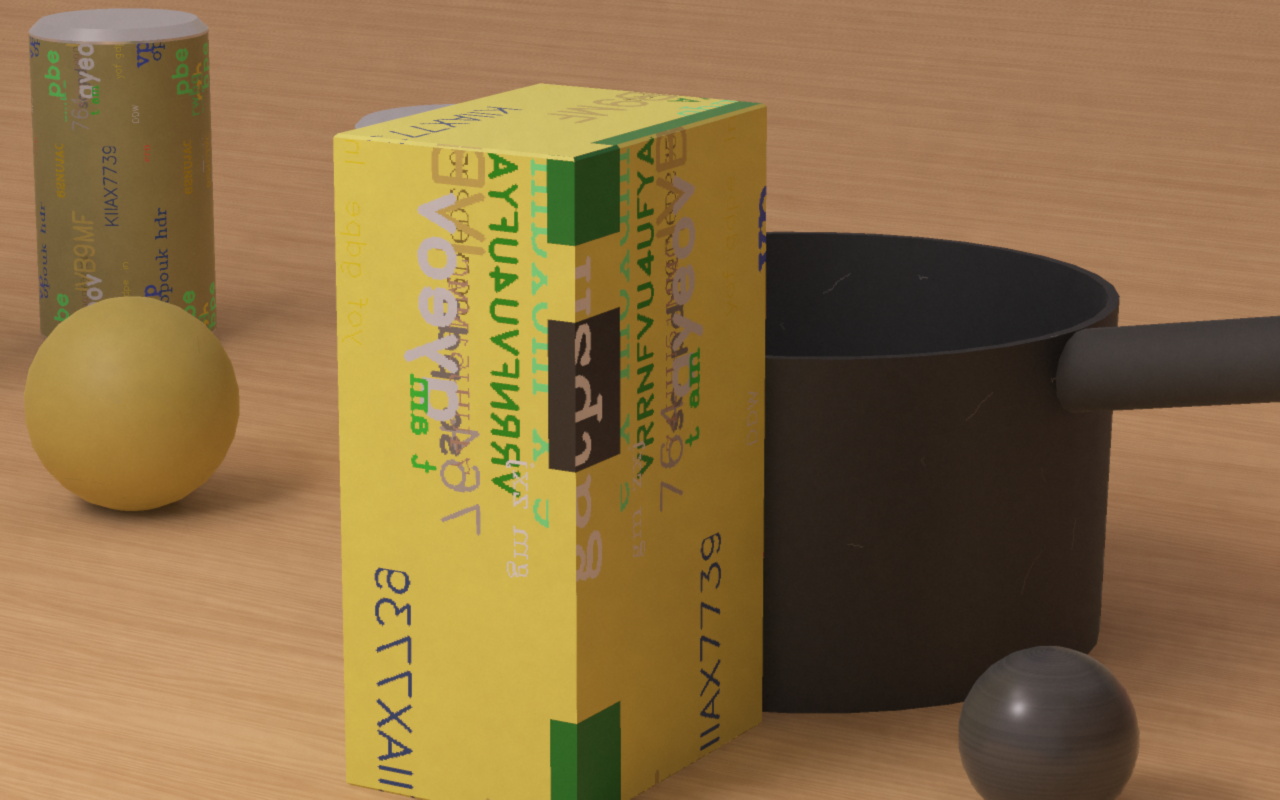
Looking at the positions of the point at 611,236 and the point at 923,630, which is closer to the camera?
the point at 611,236

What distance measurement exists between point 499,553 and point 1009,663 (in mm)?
122

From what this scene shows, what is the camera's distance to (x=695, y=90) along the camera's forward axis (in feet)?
6.472

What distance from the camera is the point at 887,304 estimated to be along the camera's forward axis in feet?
3.536

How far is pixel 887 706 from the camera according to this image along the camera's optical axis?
0.943 metres

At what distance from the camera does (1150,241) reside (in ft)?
5.114

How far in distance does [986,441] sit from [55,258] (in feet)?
1.677

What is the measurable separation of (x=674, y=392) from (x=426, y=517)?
0.220ft

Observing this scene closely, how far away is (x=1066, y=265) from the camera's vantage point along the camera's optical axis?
1.032m

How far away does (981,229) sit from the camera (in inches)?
62.41

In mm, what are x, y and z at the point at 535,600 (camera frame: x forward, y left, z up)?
(848, 24, -47)

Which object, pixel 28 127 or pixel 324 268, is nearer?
pixel 324 268

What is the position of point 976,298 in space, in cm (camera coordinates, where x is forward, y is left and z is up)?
(106.3, -9.9, 3.0)

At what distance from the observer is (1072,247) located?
154.6cm

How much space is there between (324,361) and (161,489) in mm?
228

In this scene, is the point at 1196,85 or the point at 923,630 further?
the point at 1196,85

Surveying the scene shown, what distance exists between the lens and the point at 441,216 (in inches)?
33.02
